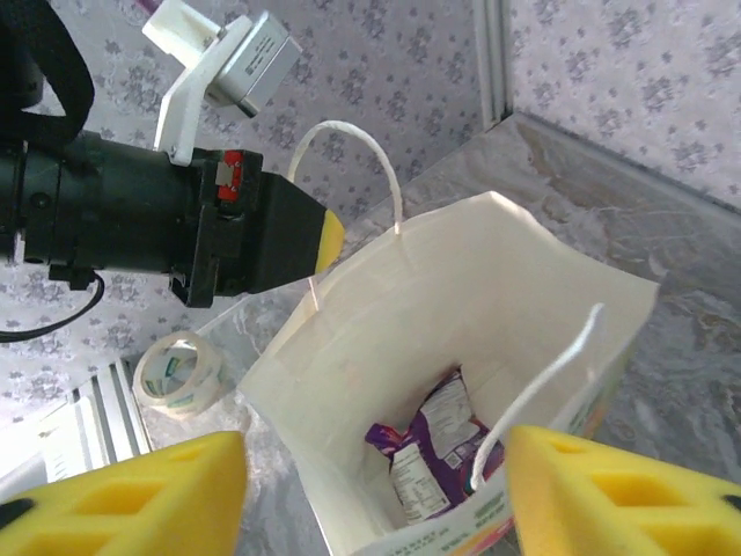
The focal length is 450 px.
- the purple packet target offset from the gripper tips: 2 inches to the right, then 10 inches down, then 9 inches forward
